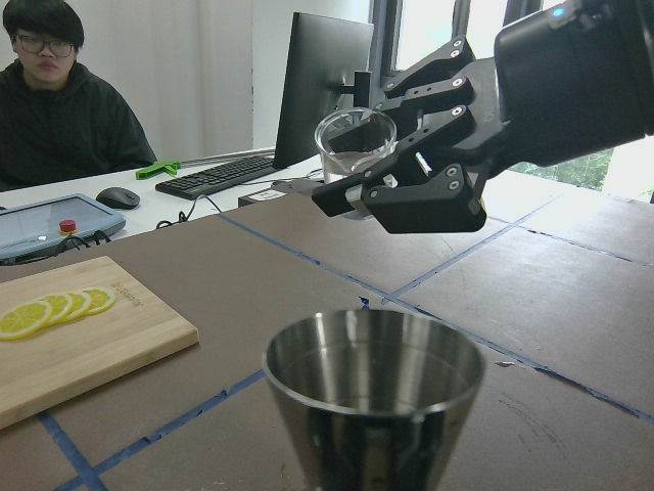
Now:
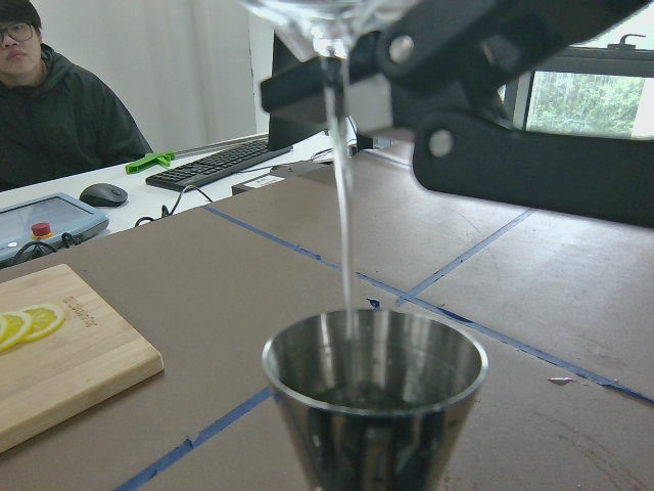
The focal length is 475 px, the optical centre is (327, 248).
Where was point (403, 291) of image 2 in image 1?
[387, 293]
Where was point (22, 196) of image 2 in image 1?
[45, 194]
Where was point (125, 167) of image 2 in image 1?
[135, 173]
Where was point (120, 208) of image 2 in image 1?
[133, 211]
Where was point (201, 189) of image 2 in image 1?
[210, 198]
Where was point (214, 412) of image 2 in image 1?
[240, 373]
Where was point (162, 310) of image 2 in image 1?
[192, 297]
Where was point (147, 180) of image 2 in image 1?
[157, 187]
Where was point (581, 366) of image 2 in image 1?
[521, 355]
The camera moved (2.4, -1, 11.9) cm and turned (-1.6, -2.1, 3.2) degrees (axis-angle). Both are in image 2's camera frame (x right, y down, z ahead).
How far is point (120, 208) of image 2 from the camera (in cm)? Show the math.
In image 1: (133, 211)
Lens distortion: small
Without the rotation = (133, 211) rotated by (1.6, 2.1, -3.2) degrees = (151, 209)
Parallax in x = 151 - 120 = 31 px
Pixels from centre = 151 - 327 = -176 px
Depth = (focal length × move right - pixels from centre × move ahead) / parallax = (475 × 2.4 - (-176) × 11.9) / 31 = (1140 - (-2094.4)) / 31 = 3234.4 / 31 = 104.3 cm
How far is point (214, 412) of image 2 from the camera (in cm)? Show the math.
In image 1: (240, 373)
Lens distortion: small
Without the rotation = (240, 373) rotated by (1.6, 2.1, -3.2) degrees = (265, 362)
Parallax in x = 265 - 214 = 51 px
Pixels from centre = 265 - 327 = -62 px
Depth = (focal length × move right - pixels from centre × move ahead) / parallax = (475 × 2.4 - (-62) × 11.9) / 51 = (1140 - (-737.8)) / 51 = 1877.8 / 51 = 36.8 cm
